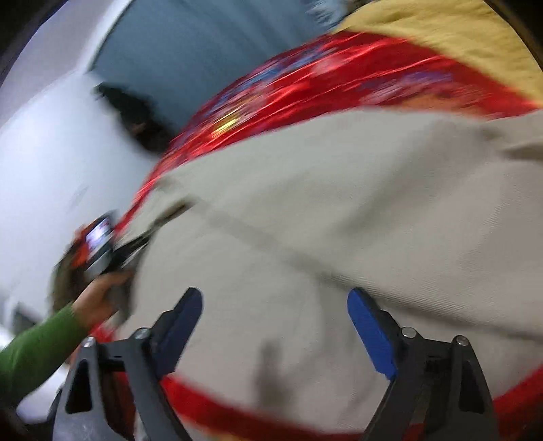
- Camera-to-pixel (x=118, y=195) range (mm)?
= 1836
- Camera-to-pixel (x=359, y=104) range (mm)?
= 207
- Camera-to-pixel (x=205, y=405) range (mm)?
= 117
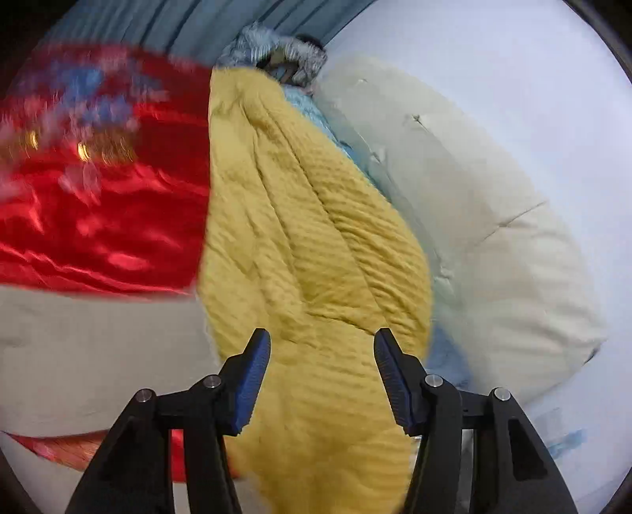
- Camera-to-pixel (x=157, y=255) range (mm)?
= 273
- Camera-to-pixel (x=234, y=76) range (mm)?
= 853
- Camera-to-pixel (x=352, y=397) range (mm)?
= 257
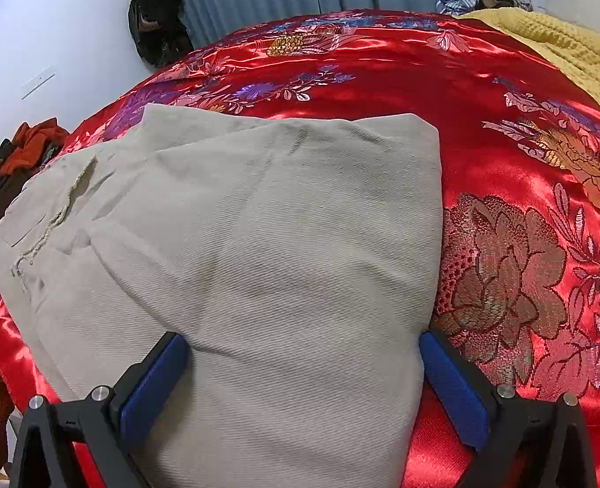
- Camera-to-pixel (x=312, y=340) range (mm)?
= 87
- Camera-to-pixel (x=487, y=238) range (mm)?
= 101
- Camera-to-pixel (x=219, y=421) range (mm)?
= 77
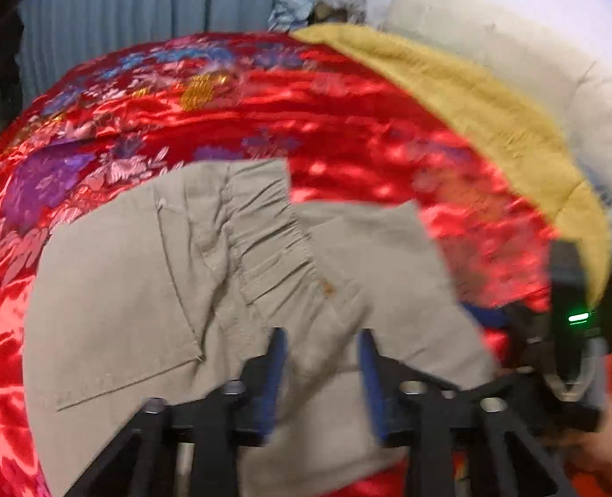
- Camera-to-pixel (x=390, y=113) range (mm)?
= 462
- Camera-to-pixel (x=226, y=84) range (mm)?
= 404
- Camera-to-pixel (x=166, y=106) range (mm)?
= 340
